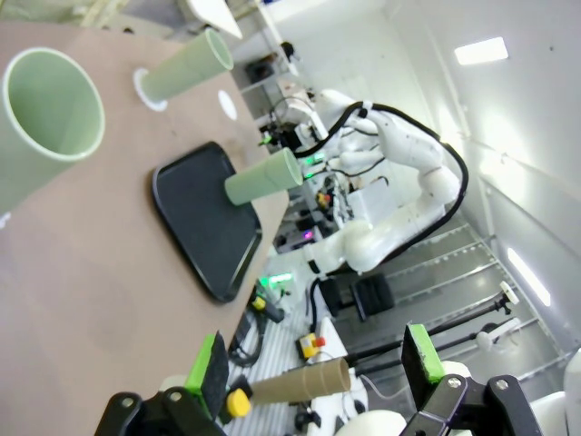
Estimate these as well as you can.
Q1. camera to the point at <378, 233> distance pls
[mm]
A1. 993 millimeters

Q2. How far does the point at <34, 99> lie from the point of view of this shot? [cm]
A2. 18.4 centimeters

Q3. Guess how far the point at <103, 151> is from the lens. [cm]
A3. 40.5 centimeters

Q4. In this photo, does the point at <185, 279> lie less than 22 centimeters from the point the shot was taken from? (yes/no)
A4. No

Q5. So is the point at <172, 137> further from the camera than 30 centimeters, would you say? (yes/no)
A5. Yes

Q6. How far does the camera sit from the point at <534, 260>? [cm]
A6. 249.0 centimeters

